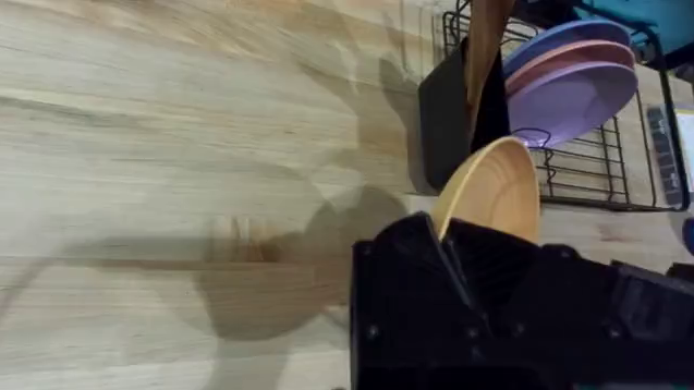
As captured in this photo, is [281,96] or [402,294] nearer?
[402,294]

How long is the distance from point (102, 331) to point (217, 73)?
27.5cm

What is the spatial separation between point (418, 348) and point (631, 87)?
1.781 ft

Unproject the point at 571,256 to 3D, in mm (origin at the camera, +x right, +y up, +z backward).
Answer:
(90, -25, -159)

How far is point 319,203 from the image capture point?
0.45 metres

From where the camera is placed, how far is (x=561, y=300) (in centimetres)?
13.8

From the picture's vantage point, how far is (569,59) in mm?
460

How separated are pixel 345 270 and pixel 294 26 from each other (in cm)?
29.9

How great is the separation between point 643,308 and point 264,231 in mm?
339

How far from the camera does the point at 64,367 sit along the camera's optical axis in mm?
323

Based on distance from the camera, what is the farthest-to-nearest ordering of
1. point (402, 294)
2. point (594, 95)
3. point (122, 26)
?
point (594, 95)
point (122, 26)
point (402, 294)

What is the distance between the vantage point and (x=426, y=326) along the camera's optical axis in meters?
0.12

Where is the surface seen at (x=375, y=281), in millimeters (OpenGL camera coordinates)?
(10, -31, -142)

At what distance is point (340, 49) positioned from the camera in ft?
1.66

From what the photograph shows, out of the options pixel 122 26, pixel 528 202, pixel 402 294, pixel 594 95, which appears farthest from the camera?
pixel 594 95

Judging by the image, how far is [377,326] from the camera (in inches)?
4.85

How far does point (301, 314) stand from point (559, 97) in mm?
424

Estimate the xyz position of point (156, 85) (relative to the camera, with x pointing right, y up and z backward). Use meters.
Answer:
(-0.193, 0.110, -0.400)

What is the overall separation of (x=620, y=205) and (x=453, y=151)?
366mm

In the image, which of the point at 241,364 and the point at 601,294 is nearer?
the point at 601,294

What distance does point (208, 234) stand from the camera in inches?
15.46

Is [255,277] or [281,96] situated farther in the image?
[281,96]

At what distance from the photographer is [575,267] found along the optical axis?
0.503 ft
